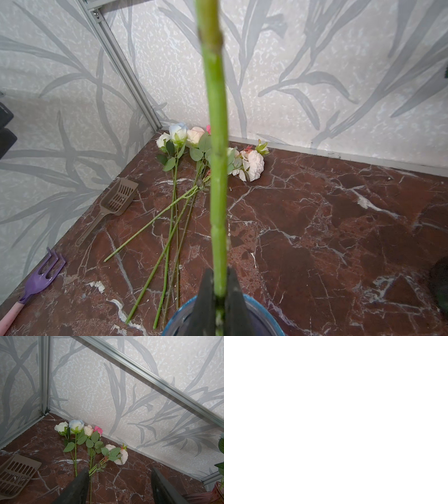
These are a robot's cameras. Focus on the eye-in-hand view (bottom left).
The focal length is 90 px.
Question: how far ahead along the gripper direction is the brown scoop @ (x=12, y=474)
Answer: 13.0 centimetres

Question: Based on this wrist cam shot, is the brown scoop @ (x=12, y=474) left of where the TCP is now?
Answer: yes

